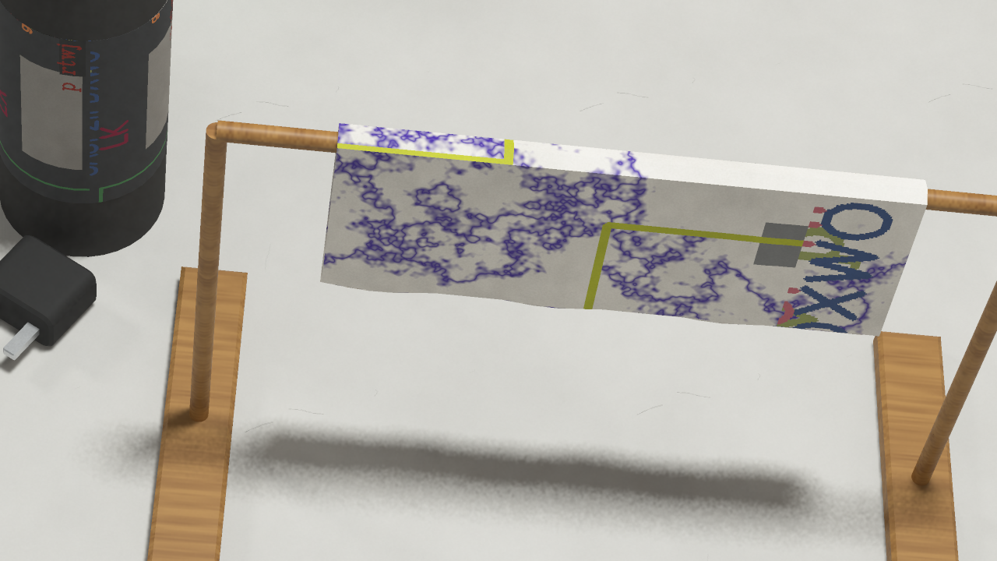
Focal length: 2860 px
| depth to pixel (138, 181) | 127cm |
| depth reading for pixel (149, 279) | 130cm |
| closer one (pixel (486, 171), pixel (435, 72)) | pixel (486, 171) |
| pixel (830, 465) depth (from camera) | 128cm |
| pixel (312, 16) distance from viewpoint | 140cm |
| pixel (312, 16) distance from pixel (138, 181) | 17cm |
